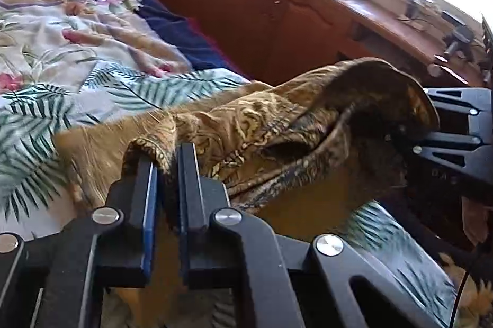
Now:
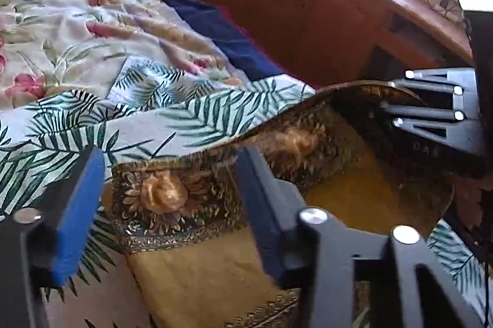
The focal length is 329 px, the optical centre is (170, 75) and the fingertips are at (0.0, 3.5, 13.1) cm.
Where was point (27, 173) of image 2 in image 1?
[0, 129]
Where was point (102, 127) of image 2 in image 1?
[61, 100]
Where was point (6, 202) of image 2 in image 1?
out of view
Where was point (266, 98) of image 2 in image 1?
[202, 85]
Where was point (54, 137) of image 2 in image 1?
[23, 107]
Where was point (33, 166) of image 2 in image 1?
[5, 125]
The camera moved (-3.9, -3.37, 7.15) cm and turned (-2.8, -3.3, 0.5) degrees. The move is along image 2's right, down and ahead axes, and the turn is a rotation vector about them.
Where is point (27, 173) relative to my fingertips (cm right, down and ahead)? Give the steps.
Match in image 1: (0, 129)
Lens distortion: large, but it has little effect on this depth
Corrected for the turn = (0, 129) rotated by (2.8, 3.3, -0.5) degrees = (25, 113)
Parallax in y = 113 − 173 = -60 px
Pixels from centre = 113 − 75 = 38 px
Depth = (focal length × move down − pixels from centre × move ahead) / parallax = (329 × (-3.37) − 38 × 7.15) / (-60) = (-1108.73 − 271.7) / (-60) = -1380.43 / (-60) = 23.0 cm
Right of the camera ≈ -11.1 cm
Down from the camera ≈ 7.6 cm
From the fingertips = (right, down, depth) − fingertips = (-11.1, 7.6, 23.0) − (0.0, 3.5, 13.1) = (-11.1, 4.1, 9.9) cm
If I closed now, would that point be between the fingertips? no
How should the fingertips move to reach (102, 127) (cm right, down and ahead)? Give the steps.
Match in image 1: (61, 100)
Lens distortion: small
Corrected for the turn = (61, 100) rotated by (2.8, 3.3, -0.5) degrees = (82, 84)
Parallax in y = 84 − 127 = -43 px
Pixels from centre = 84 − 75 = 9 px
Depth = (focal length × move down − pixels from centre × move ahead) / parallax = (329 × (-3.37) − 9 × 7.15) / (-43) = (-1108.73 − 64.35) / (-43) = -1173.08 / (-43) = 27.3 cm
Right of the camera ≈ -5.8 cm
Down from the camera ≈ 4.5 cm
From the fingertips = (right, down, depth) − fingertips = (-5.8, 4.5, 27.3) − (0.0, 3.5, 13.1) = (-5.8, 1.0, 14.2) cm
If I closed now, would that point be between the fingertips? no
